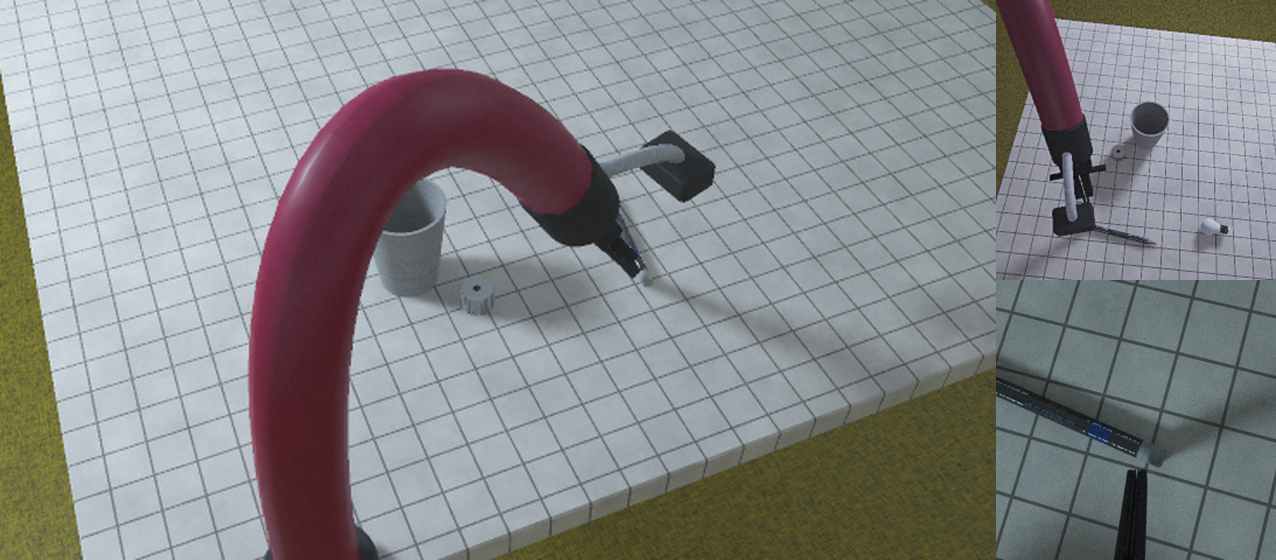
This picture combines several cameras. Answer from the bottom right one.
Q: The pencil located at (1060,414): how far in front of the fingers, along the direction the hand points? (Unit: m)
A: Estimated 0.026 metres.
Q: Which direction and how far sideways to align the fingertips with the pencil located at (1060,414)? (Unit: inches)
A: That's 1.7 inches to the left.
